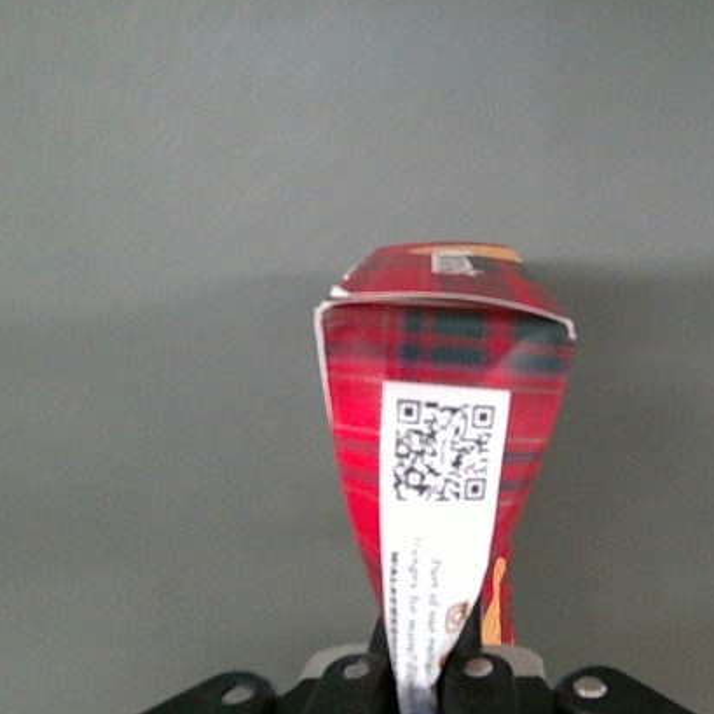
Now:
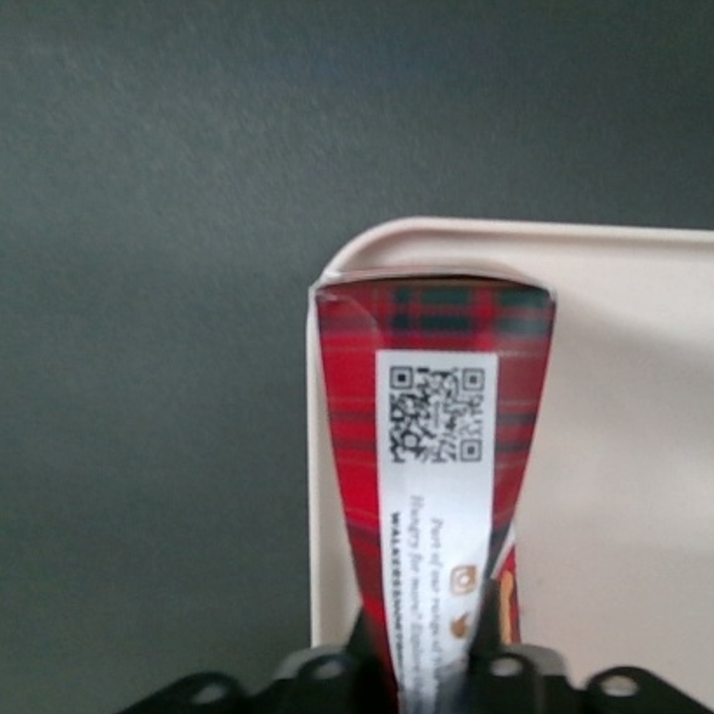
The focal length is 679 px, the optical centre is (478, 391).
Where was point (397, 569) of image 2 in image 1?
moved
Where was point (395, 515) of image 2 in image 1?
moved
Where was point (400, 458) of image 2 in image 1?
moved
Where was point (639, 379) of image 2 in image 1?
out of view
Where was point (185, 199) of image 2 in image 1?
out of view
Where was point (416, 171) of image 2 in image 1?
out of view
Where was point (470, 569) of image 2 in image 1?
moved
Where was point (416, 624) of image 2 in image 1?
moved
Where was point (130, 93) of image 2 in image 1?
out of view
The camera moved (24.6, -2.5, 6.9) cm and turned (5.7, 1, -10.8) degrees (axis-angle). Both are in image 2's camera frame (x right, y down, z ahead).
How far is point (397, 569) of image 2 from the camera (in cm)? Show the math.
Same point in image 1: it moved, so can't triangulate
Depth: about 11.5 cm
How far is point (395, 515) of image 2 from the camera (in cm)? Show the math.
Same point in image 1: it moved, so can't triangulate
Depth: about 11.4 cm
